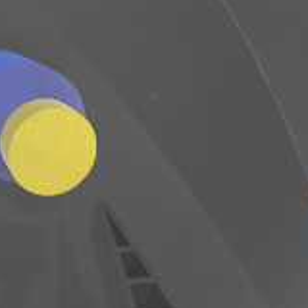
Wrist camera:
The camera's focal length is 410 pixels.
Question: Need depth of the spot at <185, 74> from the camera.
a: 26.9 centimeters
b: 38.0 centimeters
c: 19.0 centimeters
d: 13.4 centimeters
Answer: a

Question: Need depth of the bottle located at <24, 122> from the camera.
a: 6.9 centimeters
b: 11.9 centimeters
Answer: b

Question: Need depth of the spot at <168, 114> from the camera.
a: 53.6 centimeters
b: 13.7 centimeters
c: 27.1 centimeters
Answer: c

